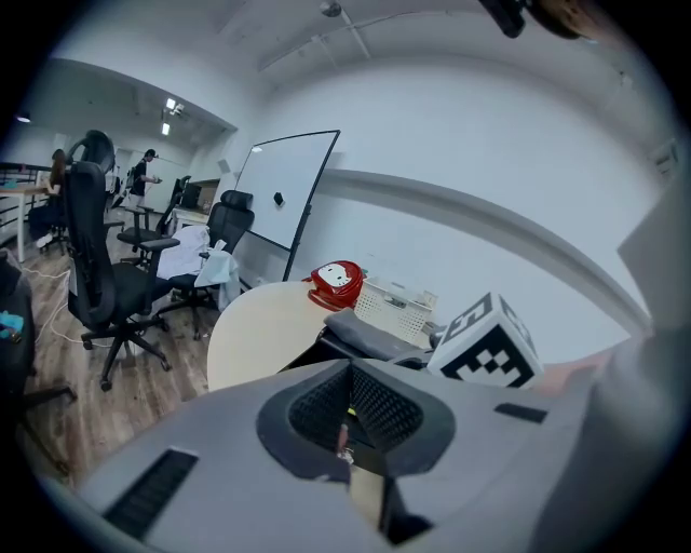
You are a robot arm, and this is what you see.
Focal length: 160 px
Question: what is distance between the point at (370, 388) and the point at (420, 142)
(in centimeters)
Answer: 119.8

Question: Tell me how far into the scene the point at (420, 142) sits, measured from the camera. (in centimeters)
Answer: 77.2

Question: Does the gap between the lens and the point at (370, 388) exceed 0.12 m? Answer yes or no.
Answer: no

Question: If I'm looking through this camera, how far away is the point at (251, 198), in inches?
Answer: 48.3

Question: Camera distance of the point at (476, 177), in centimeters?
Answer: 64.8

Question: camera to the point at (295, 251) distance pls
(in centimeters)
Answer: 100.4

